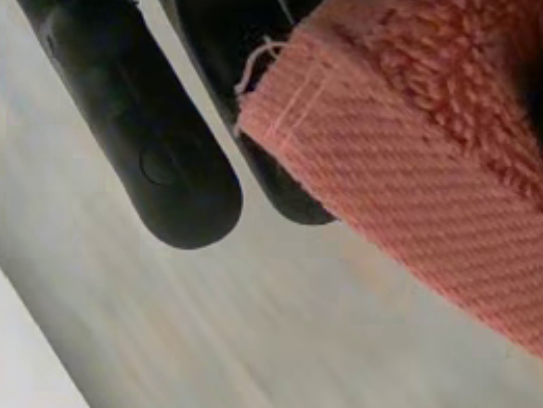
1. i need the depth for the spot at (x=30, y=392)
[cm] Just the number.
59.6
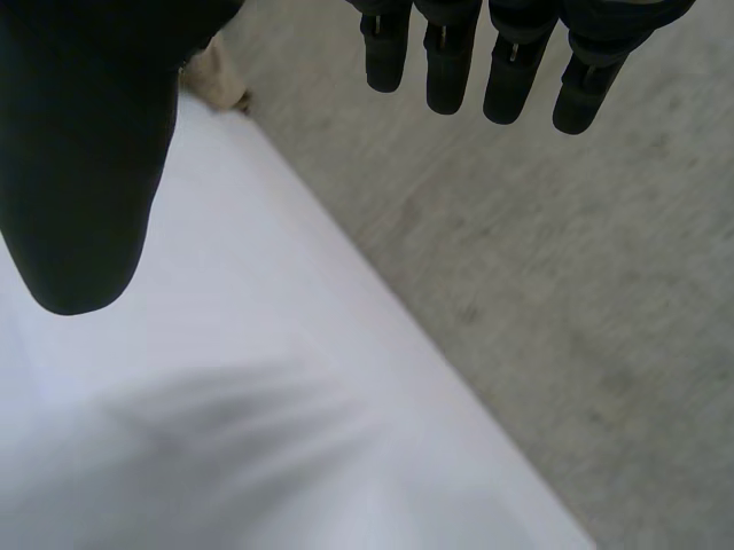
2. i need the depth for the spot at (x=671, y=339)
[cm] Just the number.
54.4
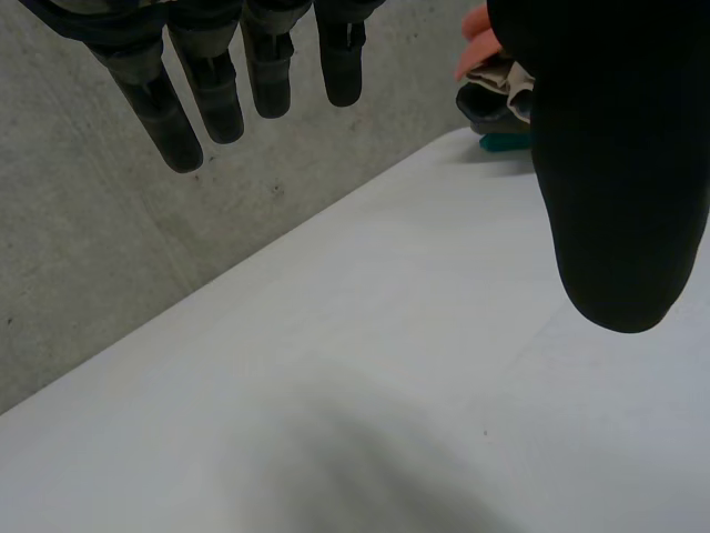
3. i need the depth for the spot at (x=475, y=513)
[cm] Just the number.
20.4
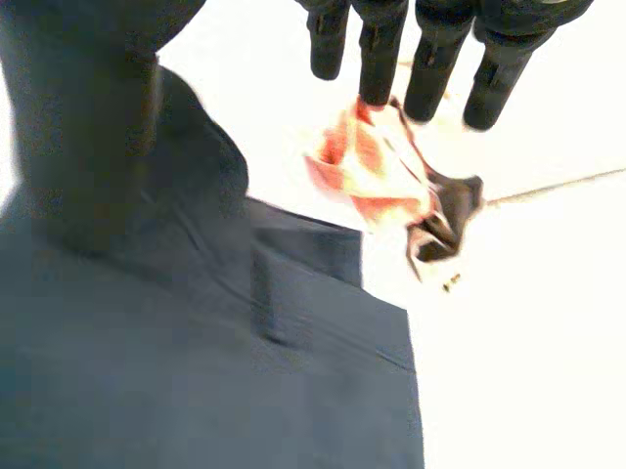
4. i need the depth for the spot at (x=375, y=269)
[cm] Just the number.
46.6
